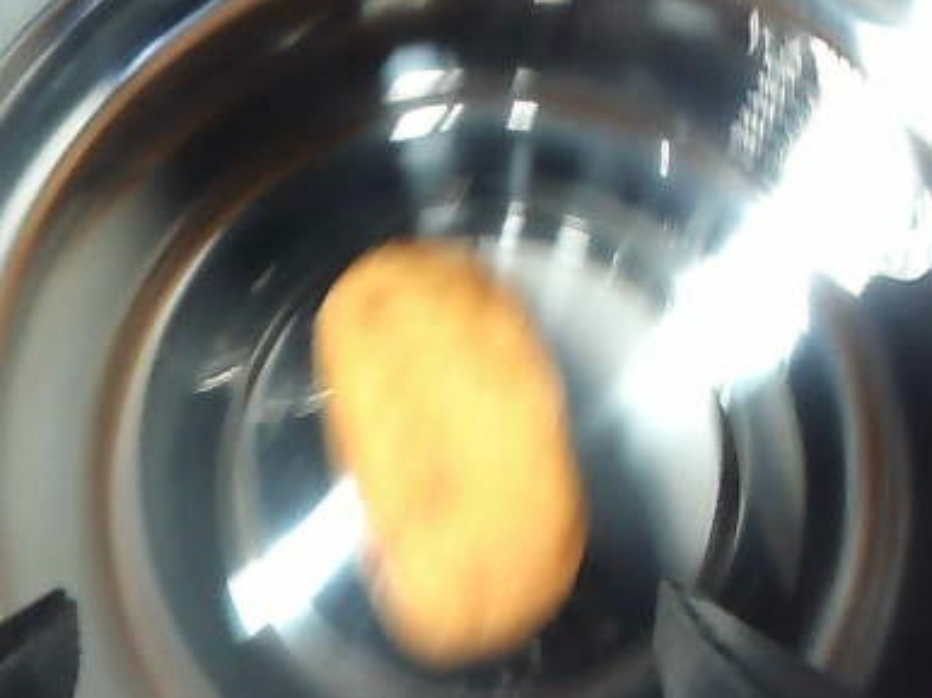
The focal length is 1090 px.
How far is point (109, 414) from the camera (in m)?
0.28
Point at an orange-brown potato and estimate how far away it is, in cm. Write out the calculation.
Pixel: (447, 406)
Edge pixels: (397, 241), (511, 648)
Size in pixels = sqrt((511 - 397)^2 + (648 - 241)^2) = 423 px
Actual size ≈ 9.6 cm
Depth = focal length * actual size / size in pixels = 1090 * 9.6 / 423 = 24.7 cm
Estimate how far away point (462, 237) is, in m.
0.30
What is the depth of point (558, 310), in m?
0.30
